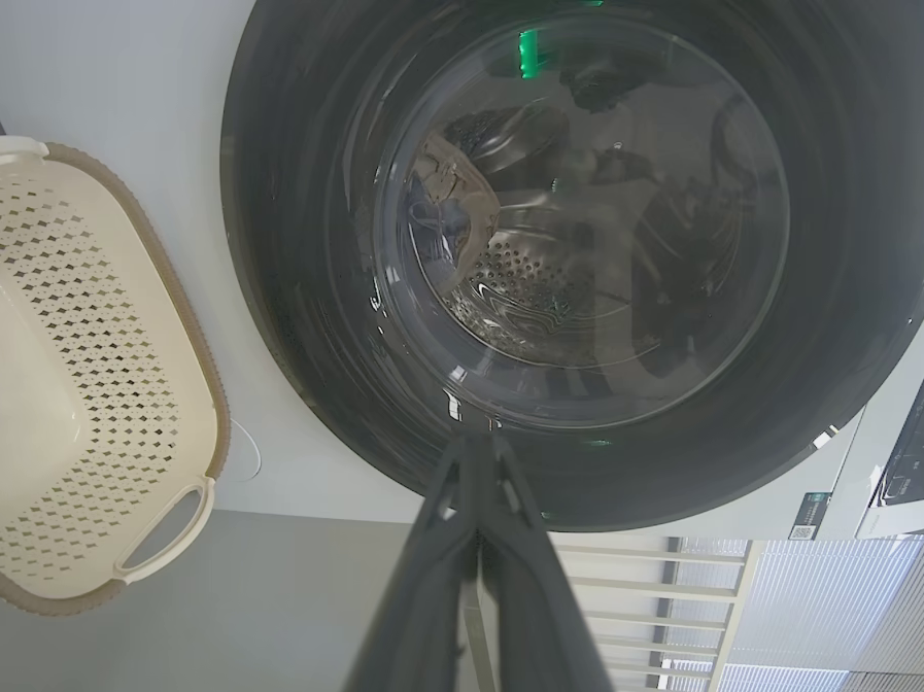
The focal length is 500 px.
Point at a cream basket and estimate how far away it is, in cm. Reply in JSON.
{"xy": [32, 408], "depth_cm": 41.8}
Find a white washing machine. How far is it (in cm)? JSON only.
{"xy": [105, 75], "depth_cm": 34.7}
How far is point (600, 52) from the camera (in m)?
0.310
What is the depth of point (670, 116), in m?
0.330
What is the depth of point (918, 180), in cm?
27.3
